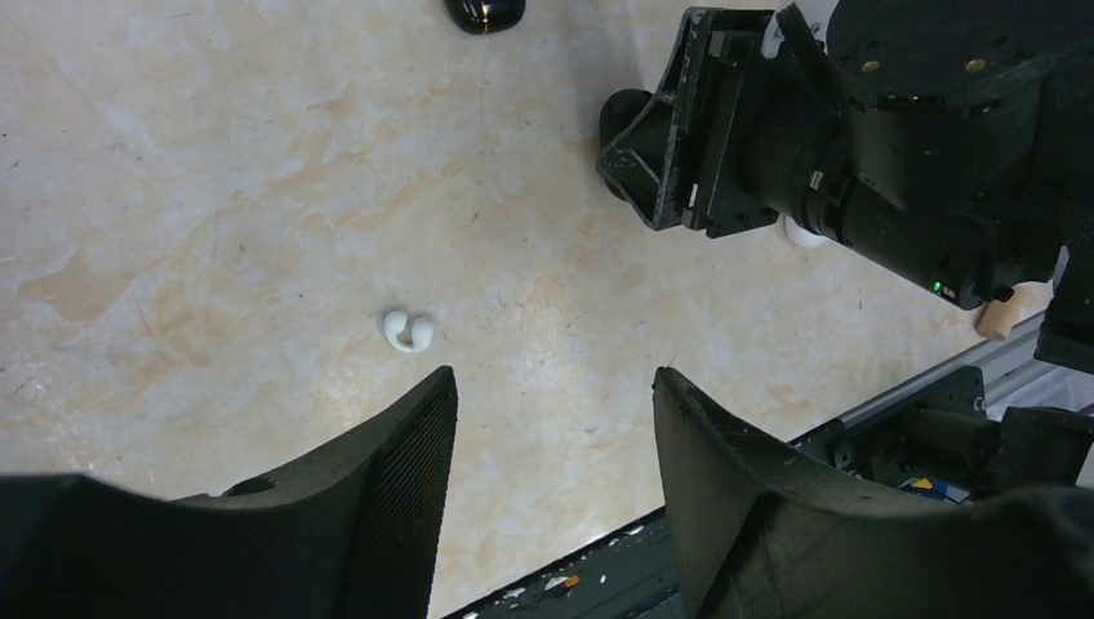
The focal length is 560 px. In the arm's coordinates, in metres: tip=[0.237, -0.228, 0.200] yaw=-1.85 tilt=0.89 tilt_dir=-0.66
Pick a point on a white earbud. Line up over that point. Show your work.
White earbud: at (423, 329)
Going straight down, the gripper lands at: (426, 326)
Error right in the image ≈ -0.001 m
Error up in the image ≈ -0.001 m
Image right, in the arm's axes = (cos(yaw), sin(yaw)) = (cos(-1.85), sin(-1.85)) = (-0.276, -0.961)
Image up, in the arm's axes = (-sin(yaw), cos(yaw)) = (0.961, -0.276)
Move = error right * image right + error up * image up = -0.001 * (-0.276, -0.961) + (-0.001) * (0.961, -0.276) = (-0.001, 0.001) m
Goal = tip + move = (0.237, -0.228) + (-0.001, 0.001) = (0.236, -0.227) m
Length of the move = sqrt((-0.001)^2 + 0.001^2) = 0.001 m
Already lined up (within 0.02 m)? 0.001 < 0.02, so yes
